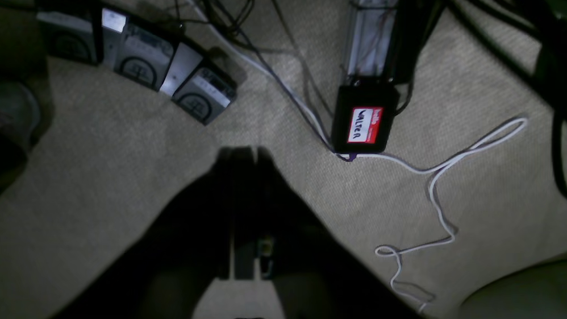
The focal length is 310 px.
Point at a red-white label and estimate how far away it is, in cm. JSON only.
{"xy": [363, 121], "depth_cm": 57.5}
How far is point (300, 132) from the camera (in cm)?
70.7
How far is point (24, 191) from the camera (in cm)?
84.7
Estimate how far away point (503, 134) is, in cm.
68.8
